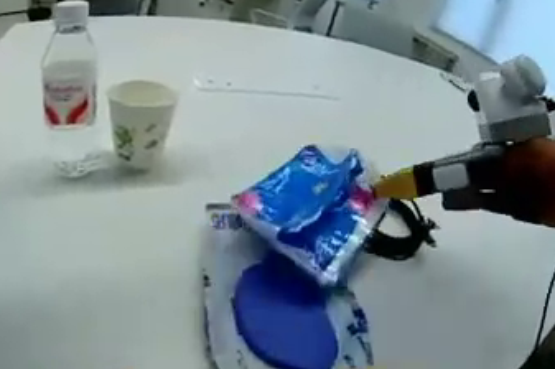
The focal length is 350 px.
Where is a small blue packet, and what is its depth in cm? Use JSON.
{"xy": [317, 210], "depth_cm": 28.1}
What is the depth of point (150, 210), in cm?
31.6
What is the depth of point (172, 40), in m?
0.728
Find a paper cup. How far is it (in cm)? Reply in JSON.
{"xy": [137, 116], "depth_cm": 30.0}
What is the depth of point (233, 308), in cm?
24.8
